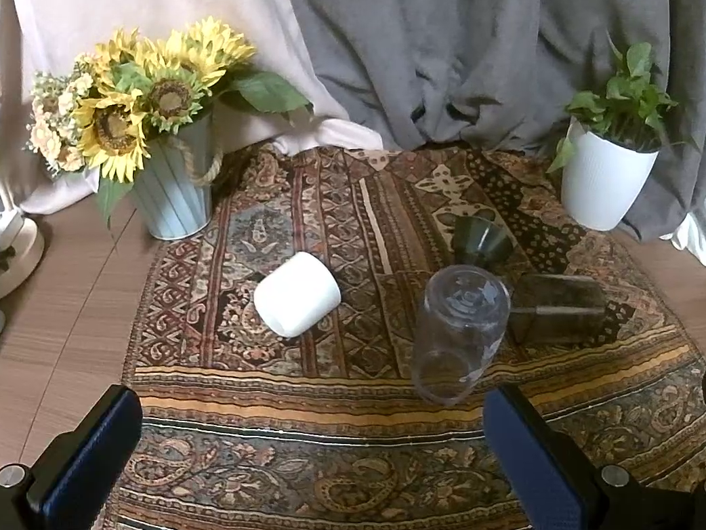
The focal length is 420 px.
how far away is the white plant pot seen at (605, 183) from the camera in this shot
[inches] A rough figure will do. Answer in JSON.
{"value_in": 18}

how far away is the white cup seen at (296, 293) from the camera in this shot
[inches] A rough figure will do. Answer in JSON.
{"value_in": 15}

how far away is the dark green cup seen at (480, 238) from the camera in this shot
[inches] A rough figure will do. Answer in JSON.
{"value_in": 17}

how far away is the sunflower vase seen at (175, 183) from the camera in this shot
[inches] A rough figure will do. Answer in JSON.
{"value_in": 19}

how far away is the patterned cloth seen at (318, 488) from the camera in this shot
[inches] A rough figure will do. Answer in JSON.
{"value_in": 12}

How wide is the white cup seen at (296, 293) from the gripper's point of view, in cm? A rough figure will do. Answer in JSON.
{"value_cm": 8}

